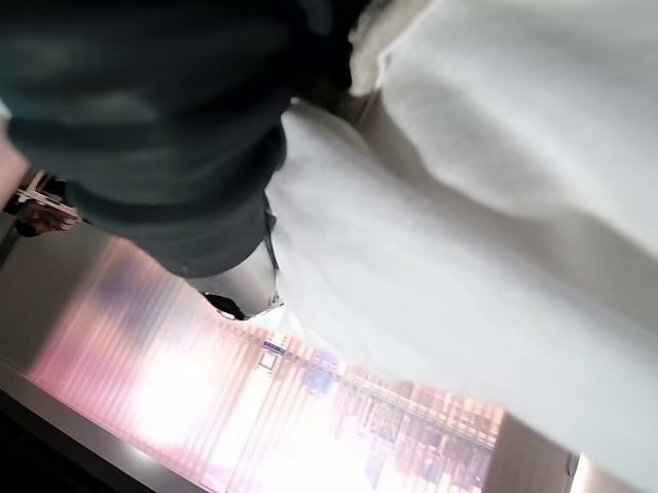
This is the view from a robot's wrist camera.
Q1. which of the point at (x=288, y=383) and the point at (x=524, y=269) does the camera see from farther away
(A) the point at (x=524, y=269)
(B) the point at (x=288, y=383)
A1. B

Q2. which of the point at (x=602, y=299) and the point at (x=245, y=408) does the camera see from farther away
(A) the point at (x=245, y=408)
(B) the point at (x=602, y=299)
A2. A

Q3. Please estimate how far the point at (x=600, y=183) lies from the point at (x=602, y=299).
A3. 2.5 cm

